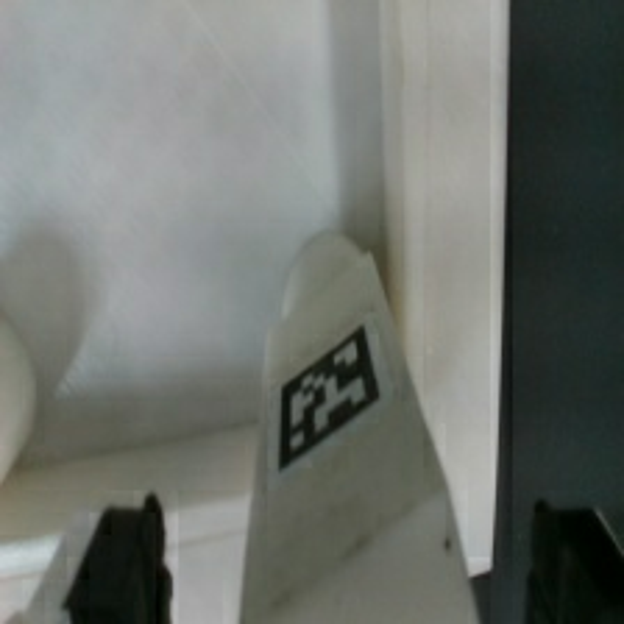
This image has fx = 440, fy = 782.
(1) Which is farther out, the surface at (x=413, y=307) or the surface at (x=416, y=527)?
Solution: As for the surface at (x=413, y=307) and the surface at (x=416, y=527), the farther away is the surface at (x=413, y=307).
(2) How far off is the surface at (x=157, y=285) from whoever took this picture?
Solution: Measured from the camera, the surface at (x=157, y=285) is 5.7 inches away.
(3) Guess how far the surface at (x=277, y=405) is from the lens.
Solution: The estimated depth of the surface at (x=277, y=405) from the camera is 3.6 inches.
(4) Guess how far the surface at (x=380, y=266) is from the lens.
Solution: From the lens, the surface at (x=380, y=266) is about 5.8 inches away.
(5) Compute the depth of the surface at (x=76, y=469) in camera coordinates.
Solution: The z-distance from the camera to the surface at (x=76, y=469) is 6.0 inches.
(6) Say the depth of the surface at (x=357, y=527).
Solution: The distance from the camera to the surface at (x=357, y=527) is 2.4 inches.
